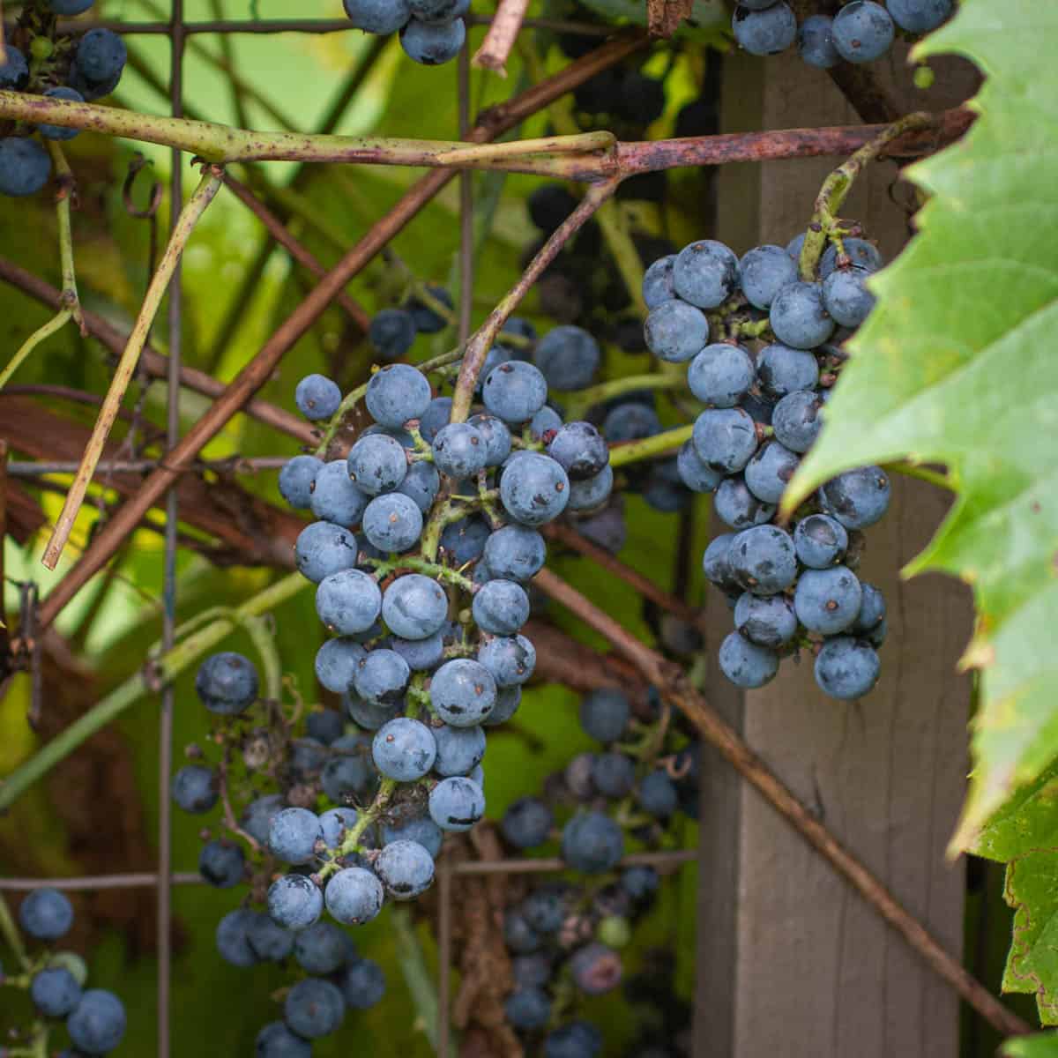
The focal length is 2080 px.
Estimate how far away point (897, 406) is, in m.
0.319
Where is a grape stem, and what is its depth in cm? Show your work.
Pixel: (129, 360)
Endpoints: (47, 566), (208, 166)
Apparent size = √((208 - 47)² + (566 - 166)²) = 431 px
Real size ≈ 8.5 cm
Depth = focal length · real size / apparent size = 2080 · 8.5 / 431 = 41.0 cm
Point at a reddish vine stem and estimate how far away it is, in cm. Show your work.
Pixel: (309, 314)
Endpoints: (38, 619), (639, 35)
Apparent size = √((639 - 38)² + (619 - 35)²) = 838 px
Real size ≈ 19.4 cm
Depth = focal length · real size / apparent size = 2080 · 19.4 / 838 = 48.2 cm
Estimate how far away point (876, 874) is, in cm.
52.9
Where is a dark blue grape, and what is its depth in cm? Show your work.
Pixel: (857, 496)
Endpoints: (822, 507), (890, 487)
Apparent size = √((890 - 822)² + (507 - 487)²) = 71 px
Real size ≈ 1.4 cm
Depth = focal length · real size / apparent size = 2080 · 1.4 / 71 = 41.0 cm
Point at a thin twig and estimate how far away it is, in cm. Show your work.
Pixel: (783, 802)
Endpoints: (541, 569), (1016, 1035)
Apparent size = √((1016 - 541)² + (1035 - 569)²) = 665 px
Real size ≈ 16.5 cm
Depth = focal length · real size / apparent size = 2080 · 16.5 / 665 = 51.6 cm
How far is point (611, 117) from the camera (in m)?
0.585
